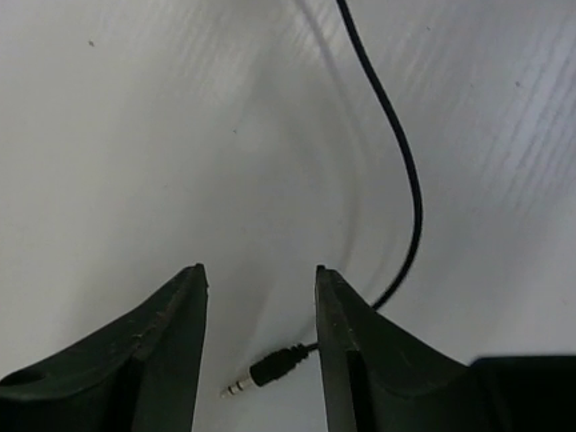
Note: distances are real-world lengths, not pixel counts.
**Question:** Tell me the distance between point column 280, row 150 and point column 226, row 426.
**Answer:** Estimated: 98mm.

**Question:** how far between point column 66, row 91 and point column 363, row 194
**Answer:** Close to 104mm.

**Question:** What's the distance from my viewpoint to point column 246, row 316?
**Answer:** It's 180mm away.

**Question:** Need depth of point column 280, row 150 from the camera.
**Answer:** Close to 175mm.

**Question:** how far away is point column 27, row 100 from the camera in this shot
**Answer:** Looks like 168mm.

